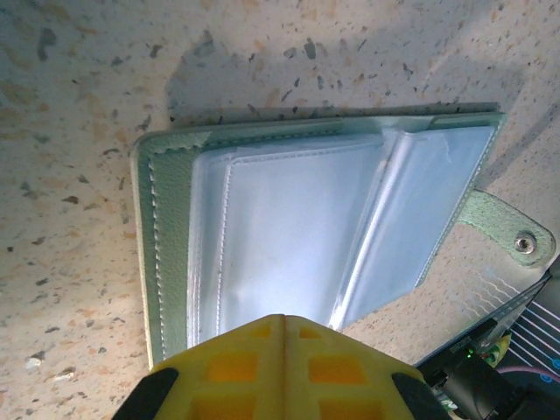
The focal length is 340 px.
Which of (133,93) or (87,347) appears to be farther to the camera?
(87,347)

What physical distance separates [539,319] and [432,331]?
1.455 feet

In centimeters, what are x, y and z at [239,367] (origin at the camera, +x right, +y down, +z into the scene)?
(-0.9, 3.3, 7.2)

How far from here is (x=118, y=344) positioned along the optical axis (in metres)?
0.098

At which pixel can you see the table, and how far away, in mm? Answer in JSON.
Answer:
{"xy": [79, 80], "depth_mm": 59}

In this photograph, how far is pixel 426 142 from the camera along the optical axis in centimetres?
12.1

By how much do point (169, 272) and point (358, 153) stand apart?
65 mm

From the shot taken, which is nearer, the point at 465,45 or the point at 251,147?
the point at 251,147

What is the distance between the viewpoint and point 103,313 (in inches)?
3.51

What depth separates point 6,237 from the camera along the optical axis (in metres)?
0.066

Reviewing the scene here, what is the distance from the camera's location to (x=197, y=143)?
0.244 ft

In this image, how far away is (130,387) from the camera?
11.1cm

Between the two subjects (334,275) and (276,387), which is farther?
(334,275)

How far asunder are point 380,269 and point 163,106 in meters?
0.119

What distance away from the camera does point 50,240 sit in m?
0.071

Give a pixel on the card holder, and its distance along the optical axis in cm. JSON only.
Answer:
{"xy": [316, 219], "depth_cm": 10.9}

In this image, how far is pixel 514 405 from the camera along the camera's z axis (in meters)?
0.356

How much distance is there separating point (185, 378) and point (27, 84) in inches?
2.24

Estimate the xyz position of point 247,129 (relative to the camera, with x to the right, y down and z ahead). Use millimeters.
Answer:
(-8, -19, 81)
